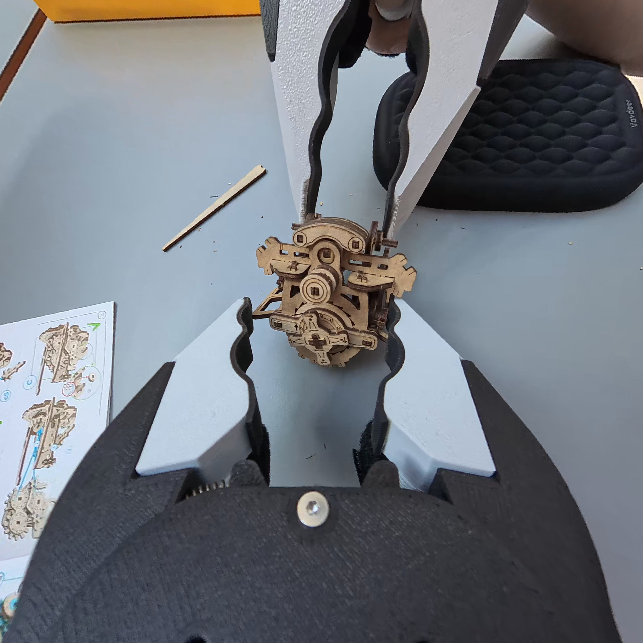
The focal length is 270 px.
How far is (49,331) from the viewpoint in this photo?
20.0cm

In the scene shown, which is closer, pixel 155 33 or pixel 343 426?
pixel 343 426

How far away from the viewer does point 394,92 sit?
0.21 meters

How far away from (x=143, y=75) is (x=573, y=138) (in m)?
0.38

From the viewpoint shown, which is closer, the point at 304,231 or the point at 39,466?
the point at 304,231

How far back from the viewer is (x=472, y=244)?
0.620ft

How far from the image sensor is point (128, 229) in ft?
0.72

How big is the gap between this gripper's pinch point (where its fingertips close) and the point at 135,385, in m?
0.14

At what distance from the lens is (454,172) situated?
7.25 inches

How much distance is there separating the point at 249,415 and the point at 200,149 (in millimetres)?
256

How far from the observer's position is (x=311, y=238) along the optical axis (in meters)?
0.11

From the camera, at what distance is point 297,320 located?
0.13 m

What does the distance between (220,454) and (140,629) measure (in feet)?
0.10

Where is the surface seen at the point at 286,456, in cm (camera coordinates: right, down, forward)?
(-2.1, 8.1, 16.2)

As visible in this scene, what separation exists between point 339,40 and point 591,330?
206mm

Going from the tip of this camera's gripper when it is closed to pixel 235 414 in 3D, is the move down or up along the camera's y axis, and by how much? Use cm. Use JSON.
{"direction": "down", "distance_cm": 3.9}

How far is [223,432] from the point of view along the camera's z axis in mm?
68

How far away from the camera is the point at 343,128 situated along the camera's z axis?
229mm

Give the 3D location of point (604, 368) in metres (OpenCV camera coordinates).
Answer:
(0.167, 0.028, 0.160)

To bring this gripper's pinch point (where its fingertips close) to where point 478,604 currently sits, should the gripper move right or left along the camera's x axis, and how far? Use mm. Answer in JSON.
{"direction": "right", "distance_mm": 24}

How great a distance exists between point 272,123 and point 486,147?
17.5 centimetres

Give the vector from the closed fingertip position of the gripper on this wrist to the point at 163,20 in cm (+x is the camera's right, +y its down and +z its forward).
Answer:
(-17.2, -31.4, 14.2)

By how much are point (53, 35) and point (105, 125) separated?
0.17 meters

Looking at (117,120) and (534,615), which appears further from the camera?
(117,120)

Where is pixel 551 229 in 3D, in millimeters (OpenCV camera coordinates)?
(159, -64, 187)

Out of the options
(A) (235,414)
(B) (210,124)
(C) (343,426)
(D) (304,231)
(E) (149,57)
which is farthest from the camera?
(E) (149,57)

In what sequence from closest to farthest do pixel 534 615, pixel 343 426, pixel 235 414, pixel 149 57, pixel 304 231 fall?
pixel 534 615, pixel 235 414, pixel 304 231, pixel 343 426, pixel 149 57
